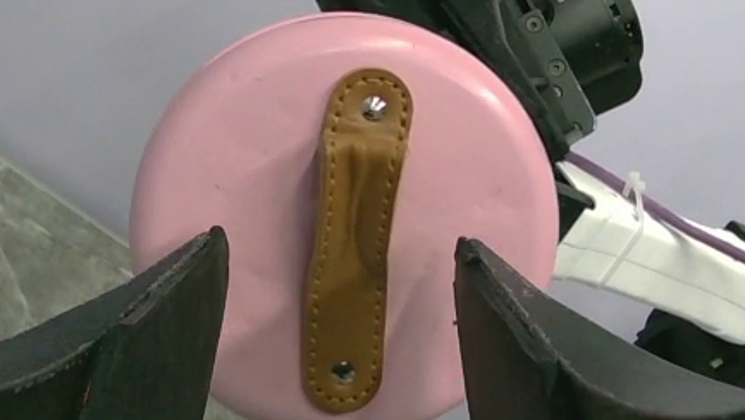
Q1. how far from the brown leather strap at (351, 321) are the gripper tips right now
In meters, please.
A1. 0.020 meters

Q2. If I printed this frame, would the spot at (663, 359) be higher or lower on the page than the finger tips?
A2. lower

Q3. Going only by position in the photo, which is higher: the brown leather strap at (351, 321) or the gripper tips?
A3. the gripper tips

